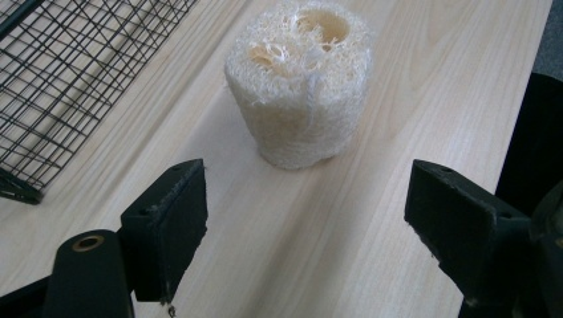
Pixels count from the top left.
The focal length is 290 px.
Does the spot at pixel 280,231 lie beyond 400 mm of the camera?
Answer: No
Can you estimate how far the sponge at 299,82 is from the basket at 72,73? Roughly is fine.
Answer: 191 mm
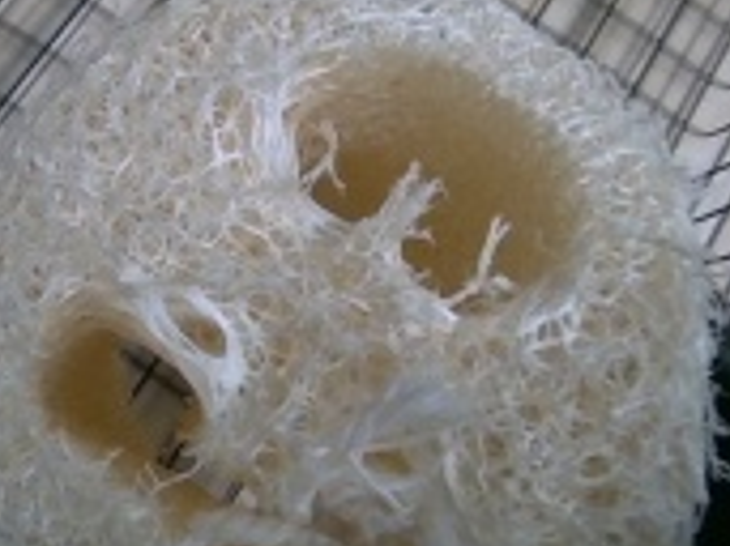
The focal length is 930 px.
Does the spot at pixel 249,23 lie beyond 37 mm of the camera?
Answer: Yes
Can you estimate how far the spot at pixel 475,70 is from the spot at pixel 646,334? Roughly is fine.
Answer: 24 mm
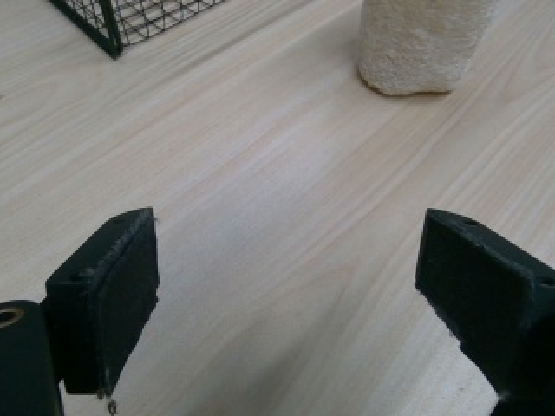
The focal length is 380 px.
Does the spot at pixel 321,127 lie beyond 90 mm of the camera?
Answer: Yes
Can you estimate how far the spot at pixel 548,25 is from the spot at pixel 179,378? Roughly is fine.
Answer: 313 mm
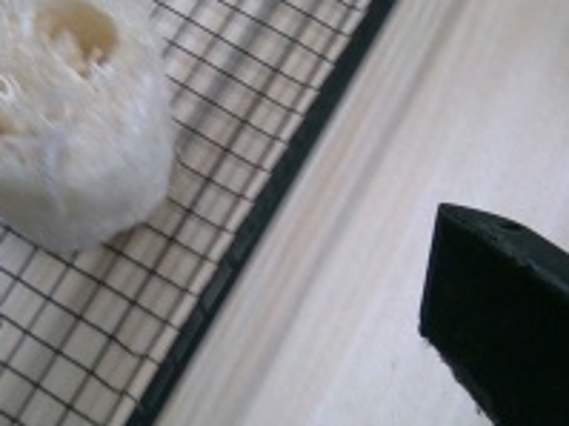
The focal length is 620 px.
Does the spot at pixel 367,110 lie beyond 100 mm of the camera?
Answer: Yes
Can you estimate how far the spot at pixel 330,12 is from the spot at pixel 324,170? Roughly is fine.
Answer: 66 mm
